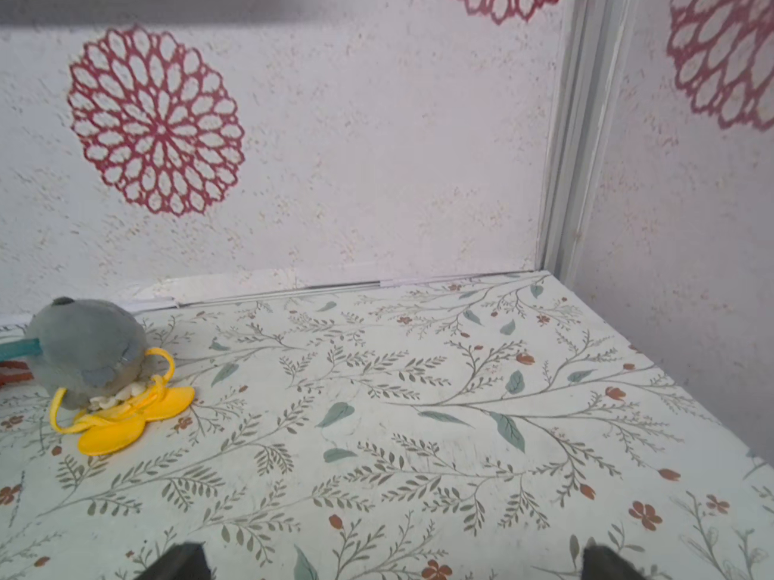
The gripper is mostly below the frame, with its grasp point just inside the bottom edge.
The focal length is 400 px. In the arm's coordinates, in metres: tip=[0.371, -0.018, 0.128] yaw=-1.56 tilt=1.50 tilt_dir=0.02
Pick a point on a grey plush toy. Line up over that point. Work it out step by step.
Grey plush toy: pixel (88, 346)
Where the gripper would land: below the image
Gap right in the image ≈ -0.226 m
Gap up in the image ≈ 0.193 m
Image right, in the arm's axes = (cos(yaw), sin(yaw)) = (cos(-1.56), sin(-1.56)) = (0.011, -1.000)
Image up, in the arm's axes = (-sin(yaw), cos(yaw)) = (1.000, 0.011)
Move = gap right × image right + gap up × image up = -0.226 × (0.011, -1.000) + 0.193 × (1.000, 0.011) = (0.191, 0.228) m
Goal = tip + move = (0.371, -0.018) + (0.191, 0.228) = (0.562, 0.210) m
Distance to move = √(0.191² + 0.228²) = 0.297 m
Lined up before moving (within 0.02 m)? 0.297 ≥ 0.02, so no
